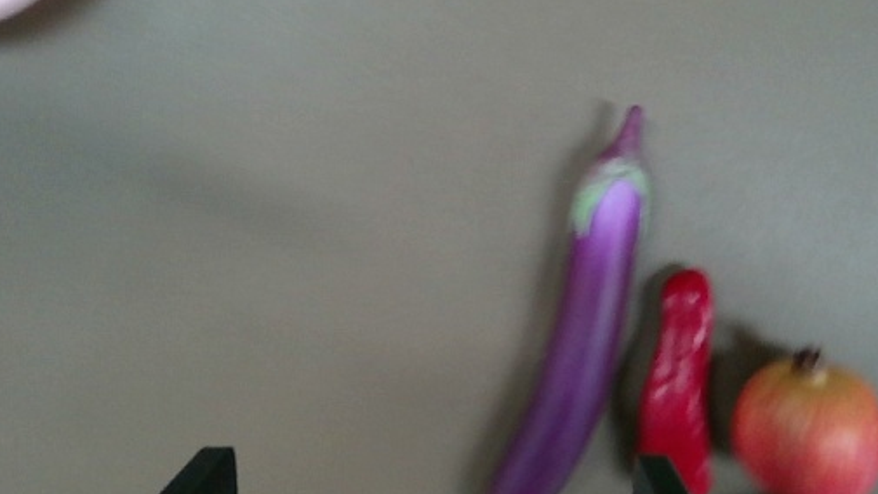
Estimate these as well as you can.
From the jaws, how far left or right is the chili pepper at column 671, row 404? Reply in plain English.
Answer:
0.114 meters to the right, roughly.
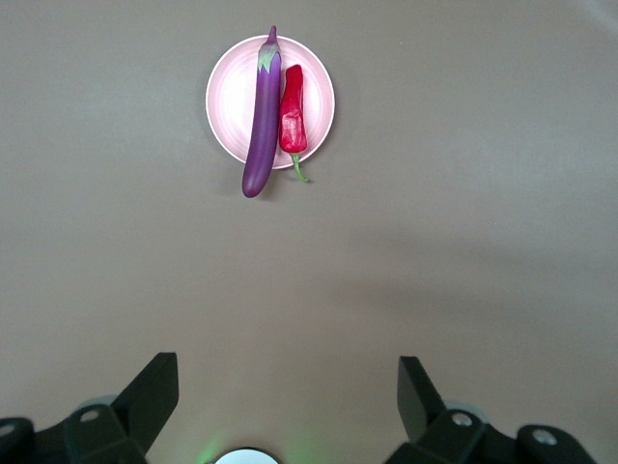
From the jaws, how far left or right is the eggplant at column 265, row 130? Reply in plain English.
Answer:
0.059 meters to the left, roughly.
